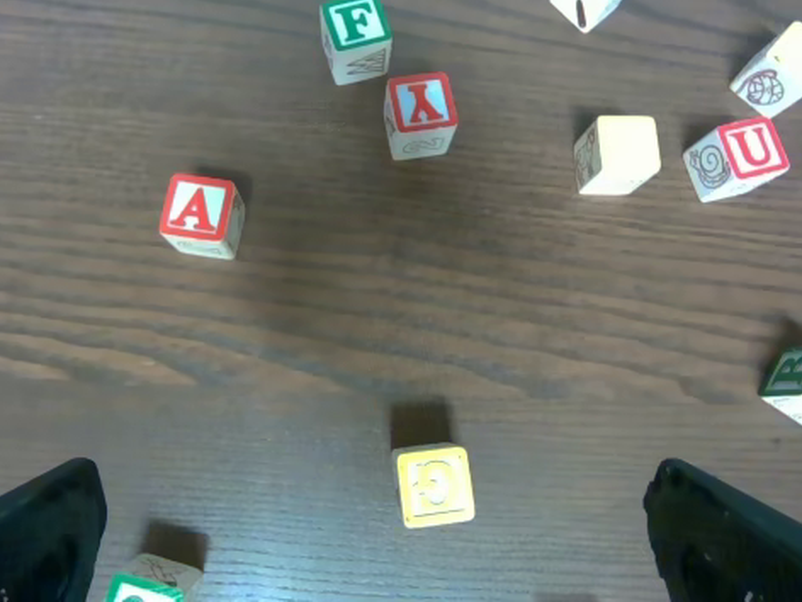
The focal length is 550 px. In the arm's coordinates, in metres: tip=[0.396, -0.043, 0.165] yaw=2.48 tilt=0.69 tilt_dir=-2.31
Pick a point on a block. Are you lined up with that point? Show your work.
Block: at (792, 65)
Spot straight below the gripper: (343, 450)
Offset right in the image ≈ 0.226 m
Offset up in the image ≈ 0.194 m
Image right, in the arm's axes = (cos(yaw), sin(yaw)) = (cos(2.48), sin(2.48)) = (-0.789, 0.614)
Image up, in the arm's axes = (-sin(yaw), cos(yaw)) = (-0.614, -0.789)
Move = offset right × image right + offset up × image up = 0.226 × (-0.789, 0.614) + 0.194 × (-0.614, -0.789) = (-0.297, -0.014) m
Target = tip + move = (0.396, -0.043) + (-0.297, -0.014) = (0.099, -0.057) m
Distance to move = √((-0.297)² + (-0.014)²) = 0.297 m
Lined up (within 0.02 m)? 0.297 ≥ 0.02, so no
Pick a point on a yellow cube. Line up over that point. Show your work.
Yellow cube: at (429, 466)
Spot straight below the gripper: (343, 450)
Offset right in the image ≈ 0.036 m
Offset up in the image ≈ -0.005 m
Image right, in the arm's axes = (cos(yaw), sin(yaw)) = (cos(2.48), sin(2.48)) = (-0.789, 0.614)
Image up, in the arm's axes = (-sin(yaw), cos(yaw)) = (-0.614, -0.789)
Move = offset right × image right + offset up × image up = 0.036 × (-0.789, 0.614) + (-0.005) × (-0.614, -0.789) = (-0.025, 0.026) m
Target = tip + move = (0.396, -0.043) + (-0.025, 0.026) = (0.371, -0.017) m
Distance to move = √((-0.025)² + 0.026²) = 0.036 m
Lined up already (within 0.02 m)? 0.036 ≥ 0.02, so no
